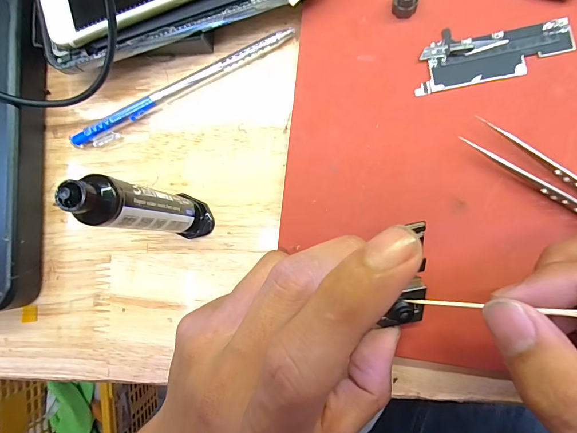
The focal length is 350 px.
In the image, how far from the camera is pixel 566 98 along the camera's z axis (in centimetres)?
16.7

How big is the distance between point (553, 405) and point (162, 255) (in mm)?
181

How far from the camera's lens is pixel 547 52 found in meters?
0.168

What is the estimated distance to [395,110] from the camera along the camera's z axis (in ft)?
0.579

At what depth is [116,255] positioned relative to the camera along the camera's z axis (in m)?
0.200

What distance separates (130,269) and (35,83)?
122 mm

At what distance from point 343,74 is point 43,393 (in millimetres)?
850

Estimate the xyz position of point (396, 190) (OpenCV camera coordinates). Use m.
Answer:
(0.055, -0.013, 0.175)

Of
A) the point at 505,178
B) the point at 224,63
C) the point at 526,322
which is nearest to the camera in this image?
the point at 526,322

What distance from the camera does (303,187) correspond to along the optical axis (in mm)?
180

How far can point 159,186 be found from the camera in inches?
7.82

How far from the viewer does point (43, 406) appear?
0.691 m

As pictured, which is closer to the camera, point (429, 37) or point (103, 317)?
point (429, 37)

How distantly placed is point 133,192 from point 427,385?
0.540 feet

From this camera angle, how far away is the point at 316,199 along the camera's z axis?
17.9cm

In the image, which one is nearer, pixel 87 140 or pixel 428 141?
pixel 428 141

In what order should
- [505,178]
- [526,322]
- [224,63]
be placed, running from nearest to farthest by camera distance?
[526,322] < [505,178] < [224,63]

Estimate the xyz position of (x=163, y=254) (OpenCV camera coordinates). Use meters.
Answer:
(-0.071, 0.022, 0.197)

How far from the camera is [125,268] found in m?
0.199

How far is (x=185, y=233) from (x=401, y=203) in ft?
0.385

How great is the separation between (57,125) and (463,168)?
231 millimetres

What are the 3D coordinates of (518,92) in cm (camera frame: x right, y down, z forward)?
(11.3, -6.1, 16.9)
